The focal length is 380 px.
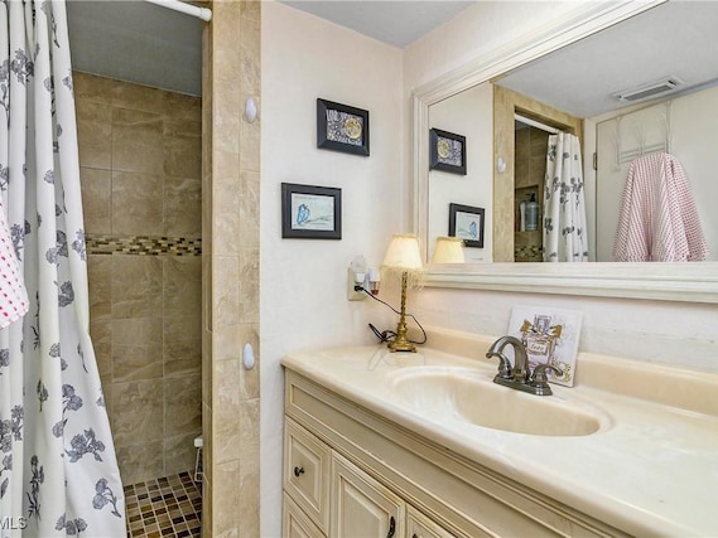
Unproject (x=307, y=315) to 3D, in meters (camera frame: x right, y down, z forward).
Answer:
(-0.20, 0.18, 1.45)

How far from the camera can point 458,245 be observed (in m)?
1.50

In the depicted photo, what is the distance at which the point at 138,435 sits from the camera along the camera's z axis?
2.02 m

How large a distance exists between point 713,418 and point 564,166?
728 mm

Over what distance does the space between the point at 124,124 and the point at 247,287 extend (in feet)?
4.56

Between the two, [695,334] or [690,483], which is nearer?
[690,483]

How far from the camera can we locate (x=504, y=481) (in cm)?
68

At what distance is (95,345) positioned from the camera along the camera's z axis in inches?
75.2

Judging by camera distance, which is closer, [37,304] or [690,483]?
[690,483]

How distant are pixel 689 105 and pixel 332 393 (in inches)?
45.7

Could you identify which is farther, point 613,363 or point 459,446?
point 613,363

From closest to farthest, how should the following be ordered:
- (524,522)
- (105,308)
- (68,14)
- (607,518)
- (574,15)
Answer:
(607,518) → (524,522) → (574,15) → (68,14) → (105,308)

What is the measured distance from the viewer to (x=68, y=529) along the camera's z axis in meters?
1.20

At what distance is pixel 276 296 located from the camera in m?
1.38

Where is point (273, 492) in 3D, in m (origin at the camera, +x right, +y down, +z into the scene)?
(-0.31, 0.80, 1.37)

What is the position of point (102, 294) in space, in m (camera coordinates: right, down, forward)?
(-1.33, 0.13, 1.93)

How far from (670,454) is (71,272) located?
5.22ft

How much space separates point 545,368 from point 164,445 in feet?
6.65

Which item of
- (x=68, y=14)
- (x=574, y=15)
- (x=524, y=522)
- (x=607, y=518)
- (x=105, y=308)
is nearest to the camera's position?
(x=607, y=518)

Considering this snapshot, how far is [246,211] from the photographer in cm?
130

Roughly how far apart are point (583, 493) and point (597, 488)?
0.02 meters

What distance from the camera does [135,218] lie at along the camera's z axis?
6.64ft

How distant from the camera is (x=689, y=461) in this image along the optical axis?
67 centimetres
